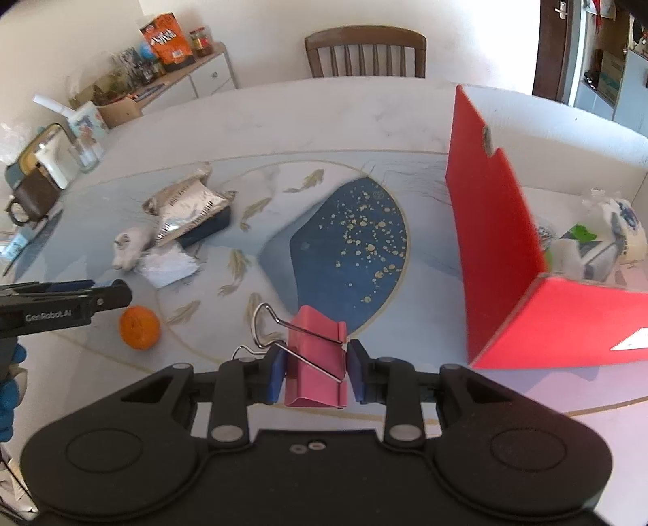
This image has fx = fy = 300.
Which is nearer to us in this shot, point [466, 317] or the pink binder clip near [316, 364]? pink binder clip near [316, 364]
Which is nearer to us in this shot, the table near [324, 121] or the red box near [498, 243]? red box
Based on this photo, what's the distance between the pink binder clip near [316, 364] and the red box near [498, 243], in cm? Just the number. 11.5
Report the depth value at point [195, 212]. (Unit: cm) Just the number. 24.6
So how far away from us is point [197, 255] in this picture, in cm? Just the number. 26.1
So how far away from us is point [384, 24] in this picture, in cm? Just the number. 78.2
